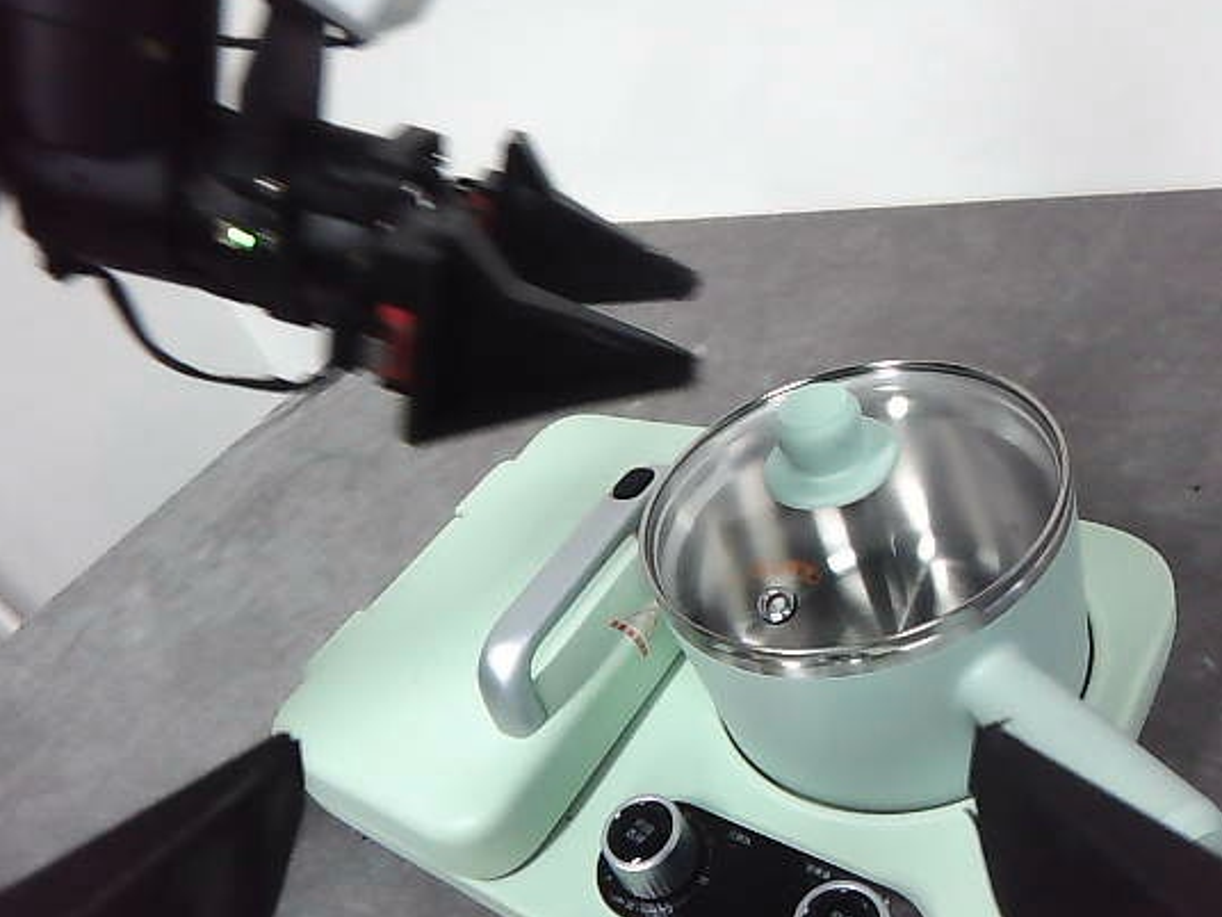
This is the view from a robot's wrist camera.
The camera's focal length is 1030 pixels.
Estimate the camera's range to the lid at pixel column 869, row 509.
14.7 in
